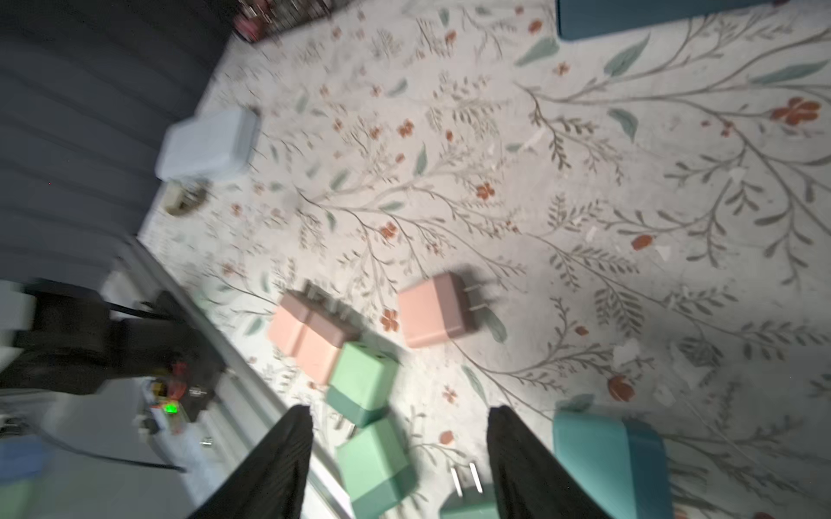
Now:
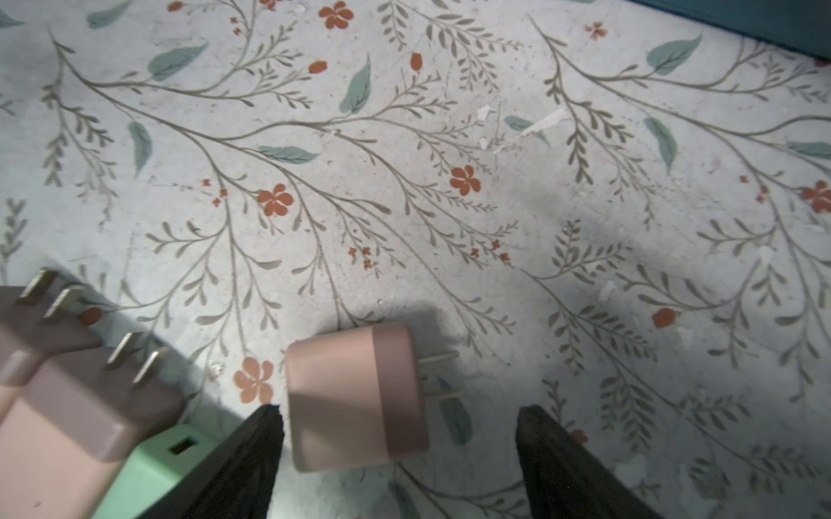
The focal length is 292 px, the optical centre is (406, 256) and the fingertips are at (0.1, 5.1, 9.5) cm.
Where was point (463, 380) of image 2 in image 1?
[498, 305]
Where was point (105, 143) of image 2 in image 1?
[318, 224]
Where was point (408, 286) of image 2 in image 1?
[459, 258]
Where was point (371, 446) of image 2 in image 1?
[438, 332]
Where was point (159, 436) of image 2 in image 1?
[353, 342]
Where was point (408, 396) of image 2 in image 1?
[453, 305]
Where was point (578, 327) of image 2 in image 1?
[572, 261]
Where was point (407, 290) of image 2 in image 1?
[459, 260]
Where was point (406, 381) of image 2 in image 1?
[451, 298]
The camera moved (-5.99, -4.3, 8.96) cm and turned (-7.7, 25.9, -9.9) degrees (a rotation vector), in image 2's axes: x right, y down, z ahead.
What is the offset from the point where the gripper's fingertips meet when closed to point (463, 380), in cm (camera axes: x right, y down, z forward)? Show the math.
Match in image 1: (498, 305)
Lens distortion: small
With the camera's turn undone = (498, 305) rotated by (7.7, -25.9, 9.9) degrees = (357, 267)
Disparity in y = 267 - 380 = -113 px
Pixels from centre = 267 - 256 = 11 px
Depth = (focal length · move down - pixels from centre · move ahead) / disparity = (292 · (-4.3) - 11 · 8.96) / (-113) = (-1255.6 - 98.56) / (-113) = -1354.16 / (-113) = 12.0 cm
Right of the camera ≈ 2.4 cm
Down from the camera ≈ 4.8 cm
From the fingertips = (right, down, depth) - fingertips = (2.4, 4.8, 12.0) - (0.1, 5.1, 9.5) = (2.3, -0.3, 2.5) cm
Would closing now pinch that exact spot? no
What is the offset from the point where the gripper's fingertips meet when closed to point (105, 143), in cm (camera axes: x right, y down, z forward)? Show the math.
Match in image 1: (318, 224)
Lens distortion: small
With the camera's turn undone = (318, 224) rotated by (7.7, -25.9, 9.9) degrees = (145, 133)
Disparity in x = 145 - 105 = 40 px
Pixels from centre = 145 - 406 = -261 px
Depth = (focal length · move right - pixels from centre · move ahead) / disparity = (292 · (-5.99) - (-261) · 8.96) / 40 = (-1749.08 - (-2338.56)) / 40 = 589.48 / 40 = 14.7 cm
Right of the camera ≈ -15.2 cm
Down from the camera ≈ -5.4 cm
From the fingertips = (right, down, depth) - fingertips = (-15.2, -5.4, 14.7) - (0.1, 5.1, 9.5) = (-15.3, -10.5, 5.2) cm
Would closing now pinch that exact spot? no
